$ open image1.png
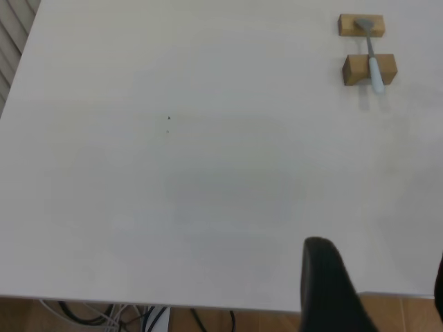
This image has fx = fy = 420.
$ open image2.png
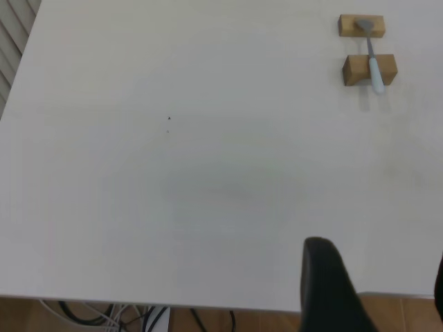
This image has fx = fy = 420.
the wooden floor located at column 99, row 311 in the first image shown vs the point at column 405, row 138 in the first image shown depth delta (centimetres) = 70.6
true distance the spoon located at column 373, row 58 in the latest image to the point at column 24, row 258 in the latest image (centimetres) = 49.2
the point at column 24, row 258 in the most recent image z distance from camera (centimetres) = 48.6
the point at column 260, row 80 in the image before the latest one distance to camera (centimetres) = 58.7
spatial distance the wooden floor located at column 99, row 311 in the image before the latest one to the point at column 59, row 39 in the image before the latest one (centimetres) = 88.0
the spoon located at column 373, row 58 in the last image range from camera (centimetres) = 55.7
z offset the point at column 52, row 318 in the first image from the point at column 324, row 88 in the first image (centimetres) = 70.7
